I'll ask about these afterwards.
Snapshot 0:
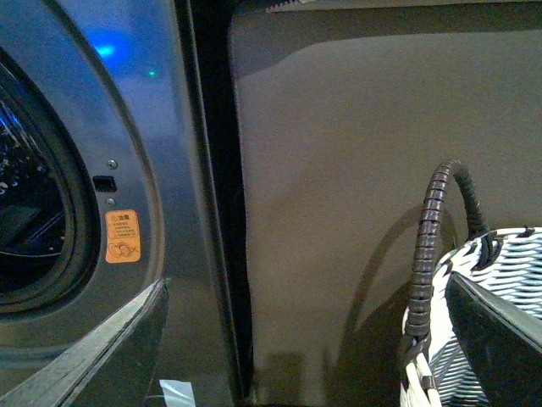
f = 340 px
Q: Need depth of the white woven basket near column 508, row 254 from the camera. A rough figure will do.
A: About 29 centimeters
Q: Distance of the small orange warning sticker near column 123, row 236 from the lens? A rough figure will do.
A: About 32 centimeters
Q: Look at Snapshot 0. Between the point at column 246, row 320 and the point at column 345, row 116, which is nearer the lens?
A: The point at column 345, row 116
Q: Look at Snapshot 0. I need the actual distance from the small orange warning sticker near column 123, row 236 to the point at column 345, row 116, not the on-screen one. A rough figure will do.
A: About 23 centimeters
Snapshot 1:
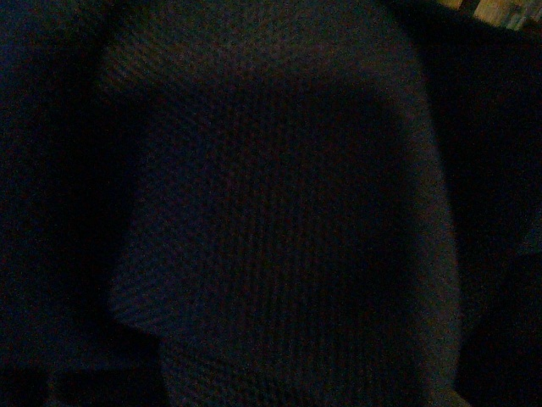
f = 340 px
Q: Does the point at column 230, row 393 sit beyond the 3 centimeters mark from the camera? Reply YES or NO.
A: YES
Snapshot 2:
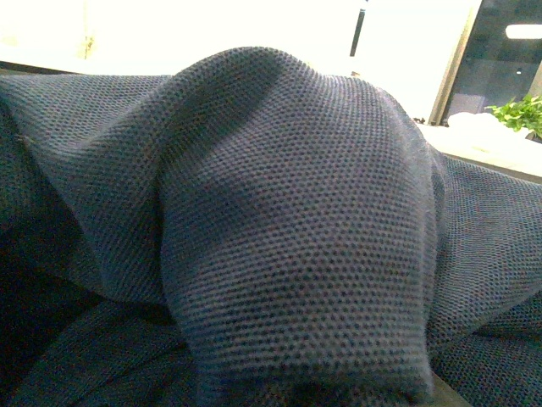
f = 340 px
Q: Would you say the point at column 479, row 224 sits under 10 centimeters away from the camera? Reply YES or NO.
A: YES
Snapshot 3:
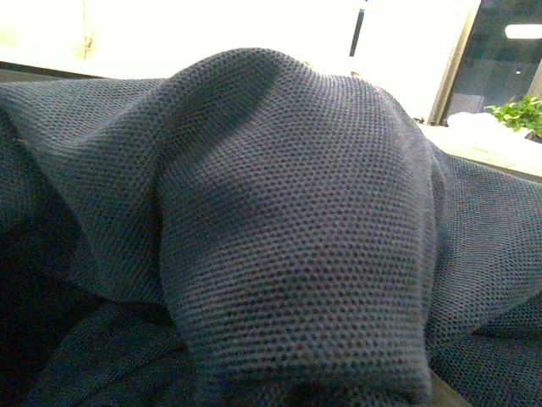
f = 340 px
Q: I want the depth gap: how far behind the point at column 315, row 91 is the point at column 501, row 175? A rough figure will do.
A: About 3 centimeters
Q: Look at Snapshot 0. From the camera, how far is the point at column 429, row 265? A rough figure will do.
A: About 17 centimeters
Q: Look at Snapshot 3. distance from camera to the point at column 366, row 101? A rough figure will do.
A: About 7 centimeters
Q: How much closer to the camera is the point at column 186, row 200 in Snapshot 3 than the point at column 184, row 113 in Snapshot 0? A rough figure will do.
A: 19 centimeters
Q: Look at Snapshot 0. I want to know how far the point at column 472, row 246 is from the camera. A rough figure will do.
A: About 25 centimeters
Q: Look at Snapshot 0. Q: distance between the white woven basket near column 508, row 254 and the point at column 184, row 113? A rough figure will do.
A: About 30 centimeters
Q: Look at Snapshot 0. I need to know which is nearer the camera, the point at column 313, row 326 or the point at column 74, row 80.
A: The point at column 74, row 80
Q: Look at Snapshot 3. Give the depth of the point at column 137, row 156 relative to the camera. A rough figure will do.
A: About 6 centimeters
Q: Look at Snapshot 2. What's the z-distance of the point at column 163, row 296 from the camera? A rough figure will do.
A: About 7 centimeters
